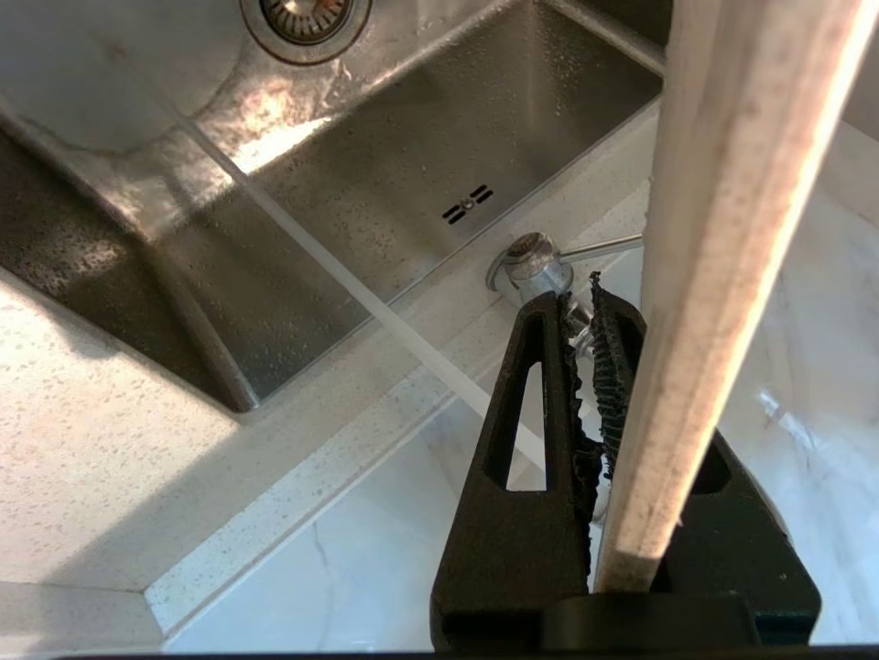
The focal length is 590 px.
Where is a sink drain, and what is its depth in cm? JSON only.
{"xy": [302, 28], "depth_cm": 49.0}
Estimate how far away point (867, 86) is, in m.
0.64
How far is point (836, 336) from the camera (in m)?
0.56
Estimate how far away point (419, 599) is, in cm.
47.6
